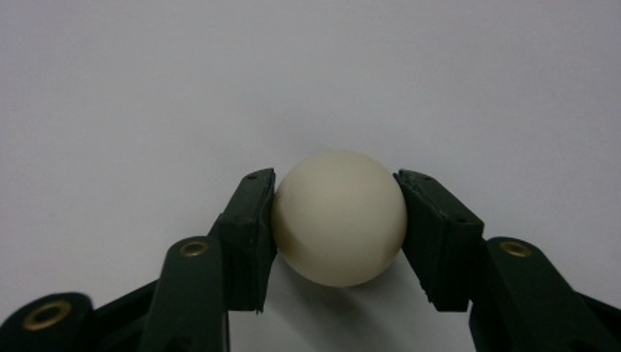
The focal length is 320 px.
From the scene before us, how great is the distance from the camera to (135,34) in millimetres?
158

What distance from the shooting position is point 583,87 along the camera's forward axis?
154mm

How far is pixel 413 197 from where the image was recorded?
85 mm

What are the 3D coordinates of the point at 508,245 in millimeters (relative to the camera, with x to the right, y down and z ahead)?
(44, 15, 70)

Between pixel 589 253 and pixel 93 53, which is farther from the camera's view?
pixel 93 53

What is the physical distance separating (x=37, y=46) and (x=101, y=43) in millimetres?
29

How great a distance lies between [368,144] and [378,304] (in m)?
0.06

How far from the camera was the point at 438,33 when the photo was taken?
0.550 ft

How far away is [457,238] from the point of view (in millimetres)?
70

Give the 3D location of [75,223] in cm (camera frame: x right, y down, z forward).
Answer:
(-8.4, 1.7, 11.3)

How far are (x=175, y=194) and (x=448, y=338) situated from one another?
0.11 m

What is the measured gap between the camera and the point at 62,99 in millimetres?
138

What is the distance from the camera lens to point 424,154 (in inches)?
5.23

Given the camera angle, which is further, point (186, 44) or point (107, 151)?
point (186, 44)

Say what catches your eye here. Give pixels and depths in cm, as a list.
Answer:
- white ball (337,219): 7.3 cm

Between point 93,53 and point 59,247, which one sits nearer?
point 59,247

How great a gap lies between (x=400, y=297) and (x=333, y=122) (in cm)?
7.4

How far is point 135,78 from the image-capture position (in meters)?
0.14
